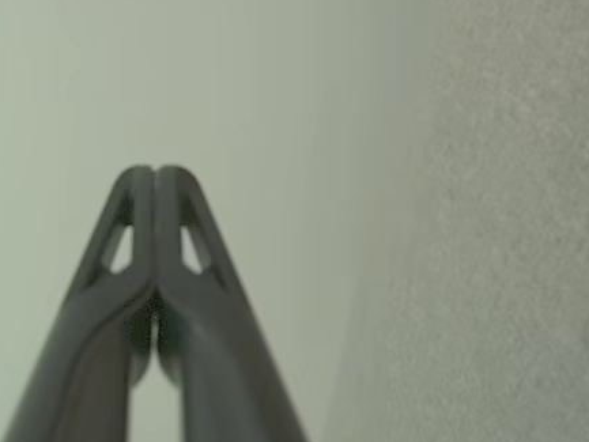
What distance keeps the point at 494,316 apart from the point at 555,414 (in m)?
0.052

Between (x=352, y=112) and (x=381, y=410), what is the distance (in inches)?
16.59

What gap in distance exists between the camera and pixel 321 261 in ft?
3.173

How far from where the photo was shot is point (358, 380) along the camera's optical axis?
1.737 ft

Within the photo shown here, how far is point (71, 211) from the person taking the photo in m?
0.850

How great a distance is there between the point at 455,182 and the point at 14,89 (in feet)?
1.848

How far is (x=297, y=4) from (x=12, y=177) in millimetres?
413

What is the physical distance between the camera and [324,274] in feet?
3.227

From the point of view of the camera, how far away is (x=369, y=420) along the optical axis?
19.53 inches

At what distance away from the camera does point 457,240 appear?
338mm

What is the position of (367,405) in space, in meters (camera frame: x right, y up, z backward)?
(0.047, -0.127, -0.496)

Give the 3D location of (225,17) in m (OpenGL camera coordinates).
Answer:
(-0.075, 0.220, -0.700)

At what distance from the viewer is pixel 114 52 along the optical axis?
709 mm

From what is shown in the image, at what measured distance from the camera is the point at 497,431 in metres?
0.300

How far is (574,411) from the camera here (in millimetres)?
248

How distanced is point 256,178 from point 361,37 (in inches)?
8.82

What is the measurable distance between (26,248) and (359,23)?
52.9cm

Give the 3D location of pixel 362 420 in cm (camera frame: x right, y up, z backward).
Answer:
(4.5, -14.2, -51.2)
